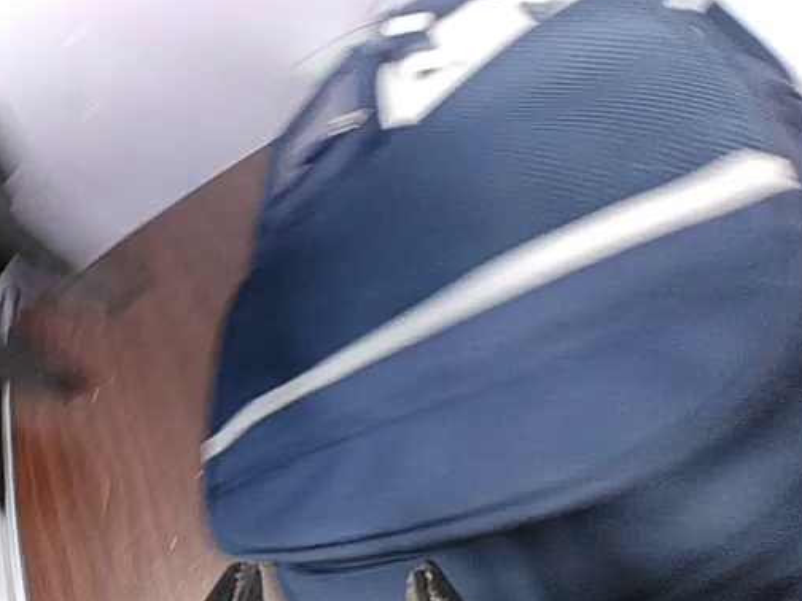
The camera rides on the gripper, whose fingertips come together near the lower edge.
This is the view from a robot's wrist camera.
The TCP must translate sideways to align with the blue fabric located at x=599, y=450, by 5.5 centimetres to the right.
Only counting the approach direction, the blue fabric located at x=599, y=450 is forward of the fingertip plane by 1.5 centimetres.
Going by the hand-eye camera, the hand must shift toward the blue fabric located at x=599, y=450 up.
